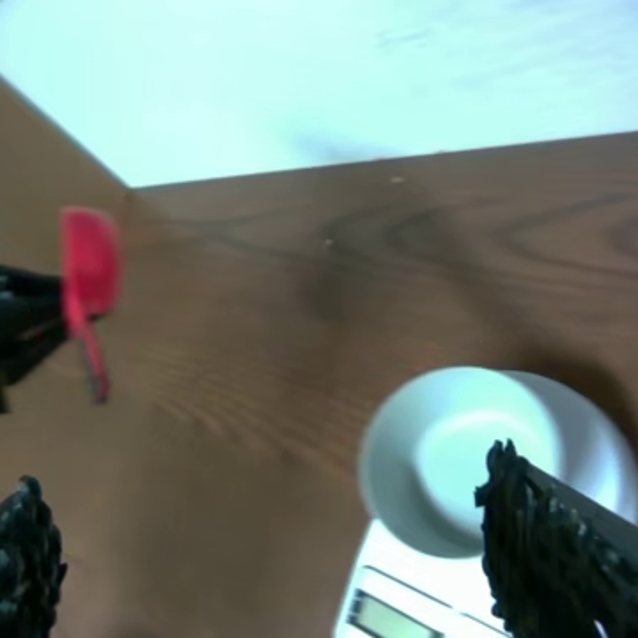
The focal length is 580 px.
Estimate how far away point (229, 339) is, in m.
0.659
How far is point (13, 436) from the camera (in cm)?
85.6
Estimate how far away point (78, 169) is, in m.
0.995
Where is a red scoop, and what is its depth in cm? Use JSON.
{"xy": [91, 247], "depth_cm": 31.2}
